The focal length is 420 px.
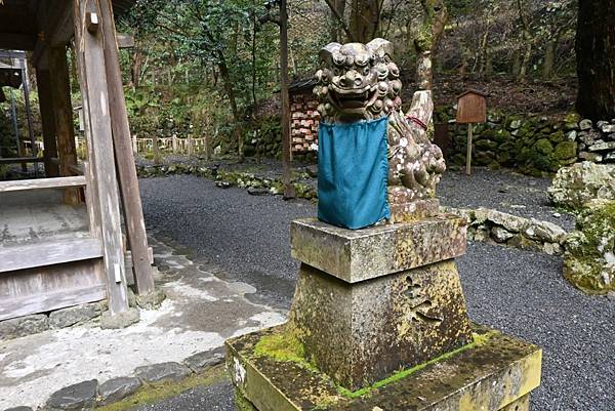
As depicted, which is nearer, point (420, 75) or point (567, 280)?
point (567, 280)

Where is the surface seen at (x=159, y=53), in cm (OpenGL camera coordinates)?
(-733, 751, -2095)

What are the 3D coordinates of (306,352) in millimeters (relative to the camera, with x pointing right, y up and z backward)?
(-2, -659, -1903)

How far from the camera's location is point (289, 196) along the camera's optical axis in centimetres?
983

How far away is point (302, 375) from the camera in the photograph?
1770 millimetres

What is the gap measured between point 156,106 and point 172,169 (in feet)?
29.1

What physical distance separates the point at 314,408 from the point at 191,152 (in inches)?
742

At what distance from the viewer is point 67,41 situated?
5.83 metres

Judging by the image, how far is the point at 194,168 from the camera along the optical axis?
599 inches

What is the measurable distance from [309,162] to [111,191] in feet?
36.9

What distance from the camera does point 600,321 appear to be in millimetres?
3721

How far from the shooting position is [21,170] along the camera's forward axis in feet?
43.1

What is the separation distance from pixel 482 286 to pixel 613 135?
7.02 metres

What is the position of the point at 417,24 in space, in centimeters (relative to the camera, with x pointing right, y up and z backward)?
(460, 757, -1766)

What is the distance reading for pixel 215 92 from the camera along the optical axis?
850 inches

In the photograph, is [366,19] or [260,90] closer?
[366,19]

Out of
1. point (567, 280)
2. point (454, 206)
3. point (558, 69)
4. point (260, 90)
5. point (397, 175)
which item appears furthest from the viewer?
point (260, 90)

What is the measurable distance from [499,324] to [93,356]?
3.41 meters

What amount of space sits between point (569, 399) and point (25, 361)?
154 inches

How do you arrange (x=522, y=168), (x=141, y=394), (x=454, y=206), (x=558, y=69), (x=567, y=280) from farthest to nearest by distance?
(x=558, y=69)
(x=522, y=168)
(x=454, y=206)
(x=567, y=280)
(x=141, y=394)

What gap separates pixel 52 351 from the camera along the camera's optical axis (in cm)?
342

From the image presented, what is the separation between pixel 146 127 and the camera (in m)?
22.2

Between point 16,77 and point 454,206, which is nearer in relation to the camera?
point 454,206
